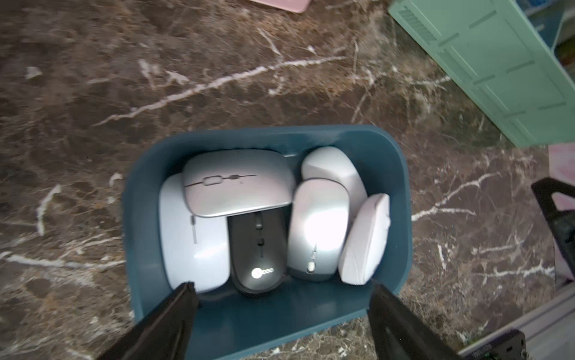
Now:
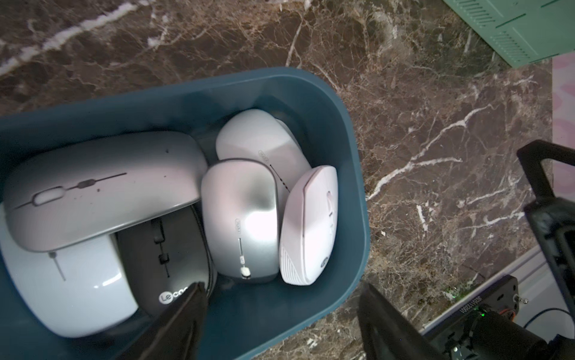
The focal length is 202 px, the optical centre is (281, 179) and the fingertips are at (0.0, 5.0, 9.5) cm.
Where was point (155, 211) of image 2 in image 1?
[270, 205]
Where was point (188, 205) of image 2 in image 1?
[284, 206]
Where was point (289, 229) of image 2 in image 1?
[358, 233]
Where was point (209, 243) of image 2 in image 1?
[290, 238]
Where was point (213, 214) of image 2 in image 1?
[302, 214]
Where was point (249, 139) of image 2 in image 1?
[329, 167]
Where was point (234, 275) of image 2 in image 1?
[300, 269]
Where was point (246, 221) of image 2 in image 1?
[323, 225]
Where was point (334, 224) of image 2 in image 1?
[386, 239]
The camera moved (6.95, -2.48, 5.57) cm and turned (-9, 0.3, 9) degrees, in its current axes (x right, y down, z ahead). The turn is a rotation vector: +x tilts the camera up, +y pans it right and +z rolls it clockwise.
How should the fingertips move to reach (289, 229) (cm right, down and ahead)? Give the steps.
Same point in image 1: (358, 233)
Lens distortion: small
Corrected for the turn = (358, 233) rotated by (9, -0.3, -9) degrees = (360, 188)
Disparity in x = 360 - 289 = 71 px
Pixels from centre = 360 - 281 = 79 px
Depth = (focal length × move right - pixels from centre × move ahead) / disparity = (202 × 6.95 - 79 × 5.57) / 71 = (1403.9 - 440.03) / 71 = 963.87 / 71 = 13.6 cm
Right of the camera = (x - centre x) × depth / focal length = (289 - 281) × 13.6 / 202 = 0.5 cm
Down from the camera = (y - centre y) × depth / focal length = (229 - 179) × 13.6 / 202 = 3.4 cm
Offset = (right, down, depth) - fingertips = (0.5, 3.4, 13.6) - (0.0, 5.0, 9.5) = (0.5, -1.6, 4.1) cm
Between the fingers? no
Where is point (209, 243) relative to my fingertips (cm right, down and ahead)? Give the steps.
Same point in image 1: (290, 238)
Lens distortion: small
Corrected for the turn = (290, 238) rotated by (9, -0.3, -9) degrees = (295, 203)
Disparity in x = 295 - 209 = 86 px
Pixels from centre = 295 - 281 = 14 px
Depth = (focal length × move right - pixels from centre × move ahead) / disparity = (202 × 6.95 - 14 × 5.57) / 86 = (1403.9 - 77.98) / 86 = 1325.92 / 86 = 15.4 cm
Right of the camera ≈ -5.4 cm
Down from the camera ≈ 4.6 cm
Offset = (right, down, depth) - fingertips = (-5.4, 4.6, 15.4) - (0.0, 5.0, 9.5) = (-5.4, -0.4, 5.9) cm
Between the fingers? no
